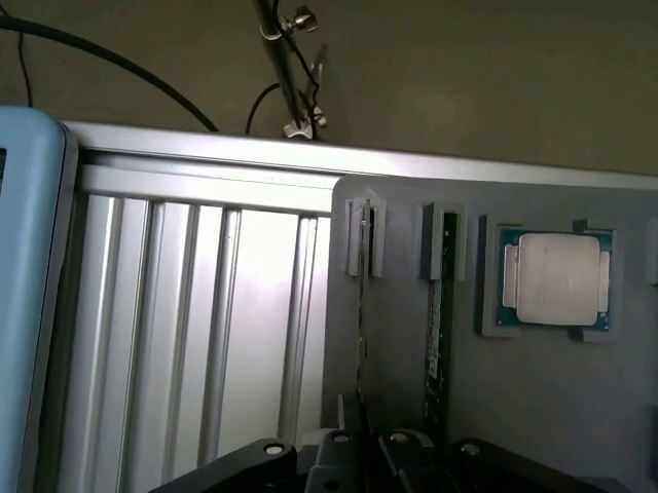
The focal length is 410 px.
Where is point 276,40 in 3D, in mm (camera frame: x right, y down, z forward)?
(-50, -204, 388)

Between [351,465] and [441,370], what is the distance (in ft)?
0.334

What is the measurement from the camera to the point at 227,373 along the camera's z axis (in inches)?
8.23

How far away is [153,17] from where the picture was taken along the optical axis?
3.550 feet

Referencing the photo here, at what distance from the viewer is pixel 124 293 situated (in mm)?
210

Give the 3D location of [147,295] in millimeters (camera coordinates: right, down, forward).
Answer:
(-95, 23, 211)

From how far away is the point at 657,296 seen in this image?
19.6 centimetres

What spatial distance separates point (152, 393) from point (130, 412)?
15 mm

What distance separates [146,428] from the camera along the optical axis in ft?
0.684

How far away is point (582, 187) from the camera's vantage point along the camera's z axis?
20.0 centimetres

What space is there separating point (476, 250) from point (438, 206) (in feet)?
0.106

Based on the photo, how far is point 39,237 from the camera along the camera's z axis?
0.177 meters

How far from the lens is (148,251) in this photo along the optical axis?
8.32 inches

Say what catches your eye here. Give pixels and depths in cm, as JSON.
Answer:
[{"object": "ram", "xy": [362, 329], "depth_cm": 19.7}, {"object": "CPU", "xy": [555, 280], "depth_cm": 18.5}, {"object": "grey holder", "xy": [536, 410], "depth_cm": 19.7}]

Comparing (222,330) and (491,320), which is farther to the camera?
(222,330)

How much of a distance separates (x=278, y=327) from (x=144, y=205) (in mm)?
94

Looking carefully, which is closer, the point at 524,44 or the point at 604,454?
the point at 604,454

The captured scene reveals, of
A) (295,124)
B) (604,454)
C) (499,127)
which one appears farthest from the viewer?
(499,127)
